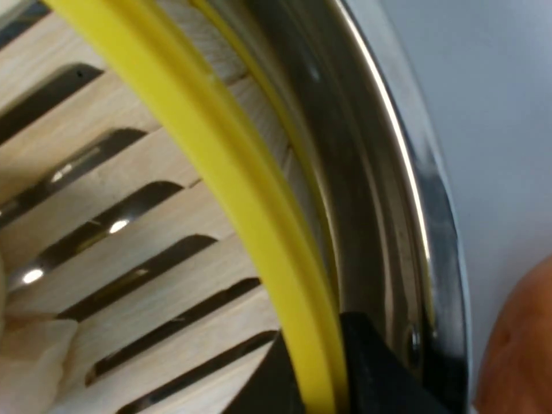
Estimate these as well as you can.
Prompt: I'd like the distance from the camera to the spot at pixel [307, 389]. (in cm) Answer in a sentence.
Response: The camera depth at the spot at pixel [307, 389] is 7.8 cm.

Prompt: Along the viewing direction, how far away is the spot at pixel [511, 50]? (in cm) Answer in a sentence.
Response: Along the camera's viewing axis, the spot at pixel [511, 50] is 14.4 cm out.

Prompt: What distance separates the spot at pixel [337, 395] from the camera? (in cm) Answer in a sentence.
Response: The distance from the camera to the spot at pixel [337, 395] is 8.0 cm.

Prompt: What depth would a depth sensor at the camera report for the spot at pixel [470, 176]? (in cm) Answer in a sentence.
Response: The estimated depth of the spot at pixel [470, 176] from the camera is 14.9 cm.

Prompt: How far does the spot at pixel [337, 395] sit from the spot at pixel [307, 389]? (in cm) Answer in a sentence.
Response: Measured in 3D, the distance from the spot at pixel [307, 389] to the spot at pixel [337, 395] is 0.5 cm.

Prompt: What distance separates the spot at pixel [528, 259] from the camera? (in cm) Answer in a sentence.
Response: Along the camera's viewing axis, the spot at pixel [528, 259] is 14.4 cm out.

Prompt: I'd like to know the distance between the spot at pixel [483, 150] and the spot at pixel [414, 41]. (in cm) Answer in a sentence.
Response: The 3D distance between the spot at pixel [483, 150] and the spot at pixel [414, 41] comes to 3.7 cm.

